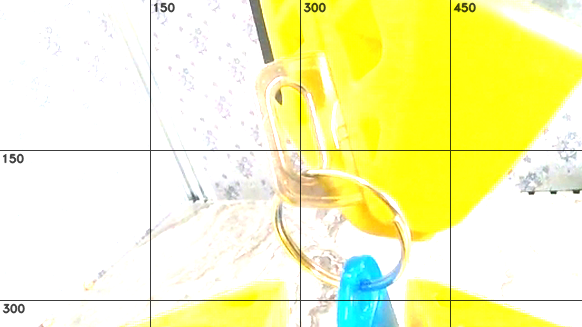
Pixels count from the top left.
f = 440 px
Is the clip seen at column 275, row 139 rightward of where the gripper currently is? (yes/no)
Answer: no
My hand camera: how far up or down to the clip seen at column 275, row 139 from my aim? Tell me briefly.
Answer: Estimate: 4.4 cm up.
